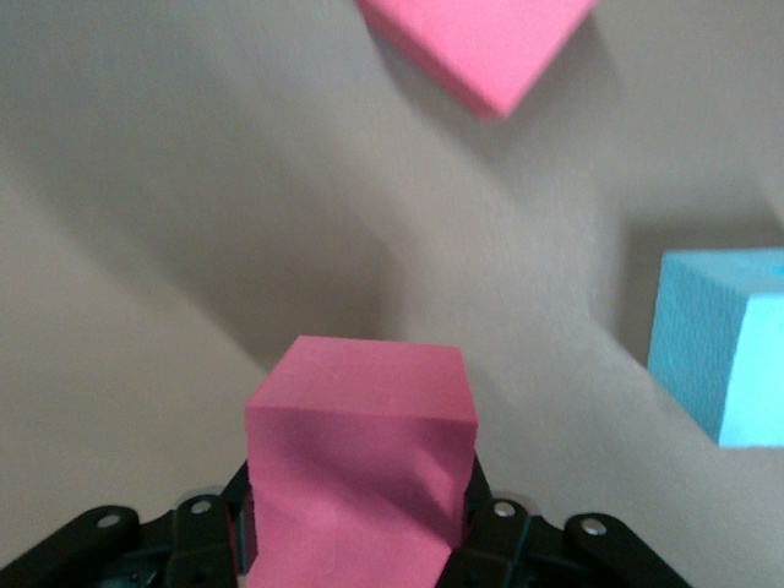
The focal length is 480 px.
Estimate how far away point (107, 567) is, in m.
0.099
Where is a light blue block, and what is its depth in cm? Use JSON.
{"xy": [717, 337], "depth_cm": 17.4}
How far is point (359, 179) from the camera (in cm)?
20.3
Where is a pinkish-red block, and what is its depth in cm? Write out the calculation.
Location: (360, 428)
Endpoints: (249, 462), (472, 462)
Apparent size = 472 − 249 = 223 px
Actual size ≈ 5.7 cm
Depth = focal length × actual size ÷ apparent size = 480 × 5.7 ÷ 223 = 12.3 cm
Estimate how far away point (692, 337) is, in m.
0.190
